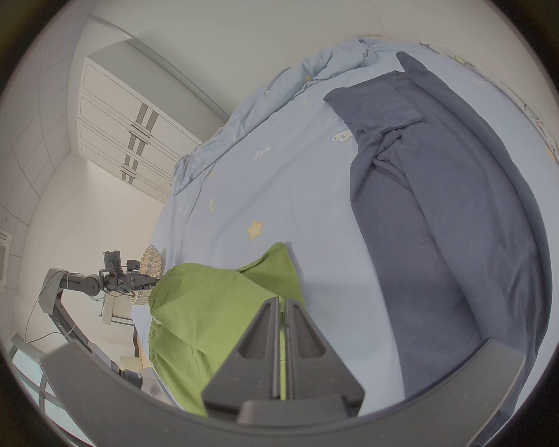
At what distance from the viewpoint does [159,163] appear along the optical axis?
134.1cm

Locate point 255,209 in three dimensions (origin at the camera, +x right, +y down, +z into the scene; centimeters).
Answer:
(-4.5, -2.7, 29.0)

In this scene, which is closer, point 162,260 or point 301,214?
point 301,214

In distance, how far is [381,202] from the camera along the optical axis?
0.498 ft

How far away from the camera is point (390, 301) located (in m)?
0.109

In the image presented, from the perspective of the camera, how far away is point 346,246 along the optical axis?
16.1 cm

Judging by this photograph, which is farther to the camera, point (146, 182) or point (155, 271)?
point (146, 182)

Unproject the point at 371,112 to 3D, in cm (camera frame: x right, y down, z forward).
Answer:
(16.1, -19.1, 19.8)

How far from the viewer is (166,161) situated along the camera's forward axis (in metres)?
1.317

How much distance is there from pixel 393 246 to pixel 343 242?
0.055m

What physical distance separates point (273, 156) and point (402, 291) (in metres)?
0.344

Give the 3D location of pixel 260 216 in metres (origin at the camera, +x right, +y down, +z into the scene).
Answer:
(-0.034, -0.012, 0.273)

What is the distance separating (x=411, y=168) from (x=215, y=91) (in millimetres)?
1764

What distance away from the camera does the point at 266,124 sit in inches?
19.07

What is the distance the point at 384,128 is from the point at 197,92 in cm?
179.3

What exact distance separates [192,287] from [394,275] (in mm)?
311

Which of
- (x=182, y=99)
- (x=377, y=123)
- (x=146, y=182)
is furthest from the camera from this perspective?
(x=146, y=182)

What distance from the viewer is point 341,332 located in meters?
0.123

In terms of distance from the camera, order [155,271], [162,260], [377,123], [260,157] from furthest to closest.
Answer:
[162,260]
[155,271]
[260,157]
[377,123]

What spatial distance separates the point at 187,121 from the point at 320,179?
56.57 inches

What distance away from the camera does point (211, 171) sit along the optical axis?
60.3 centimetres

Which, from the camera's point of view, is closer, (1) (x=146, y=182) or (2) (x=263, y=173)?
(2) (x=263, y=173)

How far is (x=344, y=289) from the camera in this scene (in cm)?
14.2
